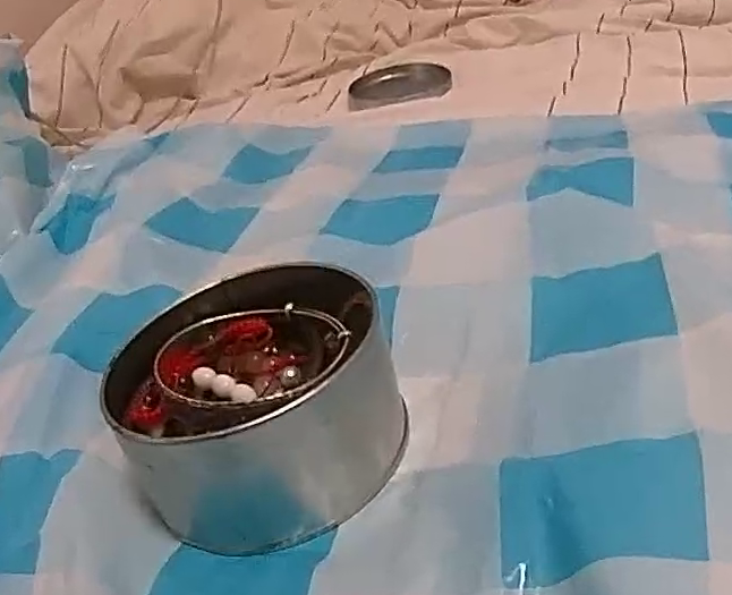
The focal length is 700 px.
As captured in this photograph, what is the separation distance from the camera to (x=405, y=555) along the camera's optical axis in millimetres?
182

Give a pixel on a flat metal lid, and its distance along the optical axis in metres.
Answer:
(399,81), 0.682 metres

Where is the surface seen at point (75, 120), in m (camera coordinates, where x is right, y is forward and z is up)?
(-0.326, 0.718, 0.210)

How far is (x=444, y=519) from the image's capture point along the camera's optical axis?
0.189 meters

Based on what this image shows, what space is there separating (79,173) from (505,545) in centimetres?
41.3

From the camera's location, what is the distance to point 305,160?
1.640 feet

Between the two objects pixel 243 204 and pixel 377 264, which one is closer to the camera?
pixel 377 264

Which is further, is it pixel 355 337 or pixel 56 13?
pixel 56 13

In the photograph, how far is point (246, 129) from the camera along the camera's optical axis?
0.546 metres

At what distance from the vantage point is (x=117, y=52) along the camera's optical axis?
2.402 feet

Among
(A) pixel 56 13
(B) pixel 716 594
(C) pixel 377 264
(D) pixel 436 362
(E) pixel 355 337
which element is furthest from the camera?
(A) pixel 56 13

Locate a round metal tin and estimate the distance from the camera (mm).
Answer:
[280,472], 192 mm

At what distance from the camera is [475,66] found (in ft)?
2.264

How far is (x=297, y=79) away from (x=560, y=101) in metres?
0.347

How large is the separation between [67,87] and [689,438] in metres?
0.736

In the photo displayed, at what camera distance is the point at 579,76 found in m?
0.622

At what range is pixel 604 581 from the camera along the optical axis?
144 mm

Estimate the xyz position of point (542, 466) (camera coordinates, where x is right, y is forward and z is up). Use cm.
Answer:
(5.0, 19.1, -4.8)

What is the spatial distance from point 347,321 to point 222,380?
0.047 metres
